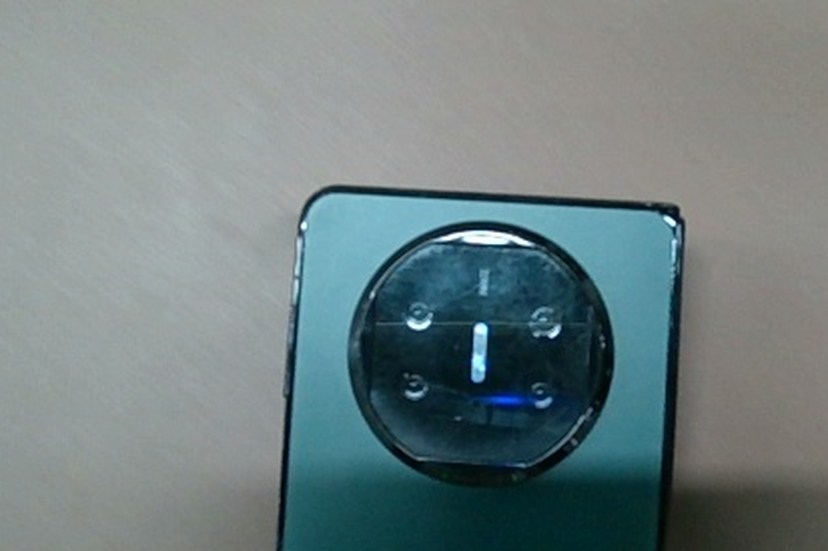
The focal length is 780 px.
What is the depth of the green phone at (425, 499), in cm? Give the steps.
Actual size ≈ 6.7 cm
Opposite edges: (284, 492), (662, 513)
Apparent size = √((662 - 284)² + (513 - 492)²) = 379 px
Distance from the camera = focal length × actual size / apparent size = 780 × 6.7 / 379 = 13.8 cm
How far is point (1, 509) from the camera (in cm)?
15.8
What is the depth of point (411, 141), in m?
0.169
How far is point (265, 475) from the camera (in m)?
0.162
